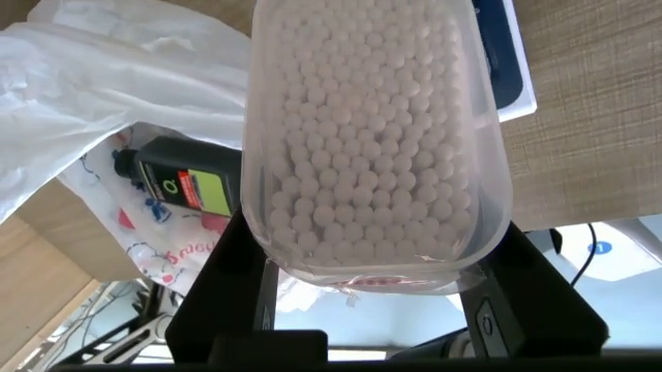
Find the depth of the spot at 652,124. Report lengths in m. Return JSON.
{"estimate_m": 0.210}
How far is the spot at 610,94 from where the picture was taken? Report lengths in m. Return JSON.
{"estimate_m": 0.207}
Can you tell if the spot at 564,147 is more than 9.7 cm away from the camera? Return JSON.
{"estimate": true}
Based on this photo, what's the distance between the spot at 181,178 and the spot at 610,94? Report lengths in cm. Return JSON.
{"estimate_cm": 34.6}
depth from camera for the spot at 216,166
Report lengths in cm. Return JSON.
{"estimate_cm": 31.4}
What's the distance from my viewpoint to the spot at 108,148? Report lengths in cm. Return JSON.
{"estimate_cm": 36.2}
